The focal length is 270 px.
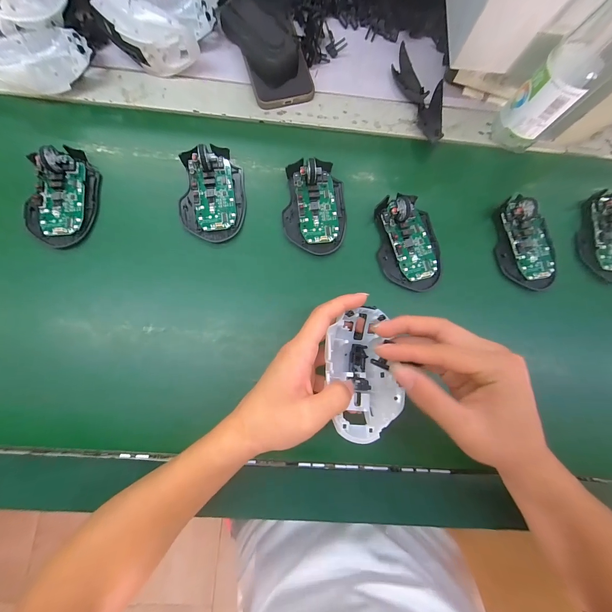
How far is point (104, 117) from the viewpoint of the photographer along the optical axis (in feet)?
1.181

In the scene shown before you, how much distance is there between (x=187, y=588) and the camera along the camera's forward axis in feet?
3.038

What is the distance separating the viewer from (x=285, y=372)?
8.28 inches

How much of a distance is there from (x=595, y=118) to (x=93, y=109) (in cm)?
63.0

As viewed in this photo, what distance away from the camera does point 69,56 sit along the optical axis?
0.997 ft

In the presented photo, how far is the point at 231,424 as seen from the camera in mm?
210

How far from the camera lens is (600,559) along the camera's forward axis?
0.699 ft

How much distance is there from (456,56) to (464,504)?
19.43 inches

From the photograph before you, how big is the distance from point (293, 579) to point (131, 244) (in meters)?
0.407

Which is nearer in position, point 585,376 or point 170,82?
point 170,82

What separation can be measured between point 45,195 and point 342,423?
1.297 ft

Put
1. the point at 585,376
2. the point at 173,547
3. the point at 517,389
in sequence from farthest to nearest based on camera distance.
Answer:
the point at 173,547
the point at 585,376
the point at 517,389

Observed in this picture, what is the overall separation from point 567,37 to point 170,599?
5.153 feet

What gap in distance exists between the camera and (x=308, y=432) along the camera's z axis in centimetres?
18.7

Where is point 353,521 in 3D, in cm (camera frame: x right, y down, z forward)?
(5.5, 25.2, 31.7)

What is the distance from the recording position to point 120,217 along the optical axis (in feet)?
1.072

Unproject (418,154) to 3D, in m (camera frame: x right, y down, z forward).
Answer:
(0.157, -0.211, 0.378)

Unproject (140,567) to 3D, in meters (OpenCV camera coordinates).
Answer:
(-0.134, 0.213, 0.221)

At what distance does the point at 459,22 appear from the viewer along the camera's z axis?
30.5 centimetres

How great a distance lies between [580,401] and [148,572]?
0.721 m

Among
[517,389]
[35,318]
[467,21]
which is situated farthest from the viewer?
[35,318]

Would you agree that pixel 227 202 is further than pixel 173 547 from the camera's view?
No

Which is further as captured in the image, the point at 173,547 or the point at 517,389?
the point at 173,547
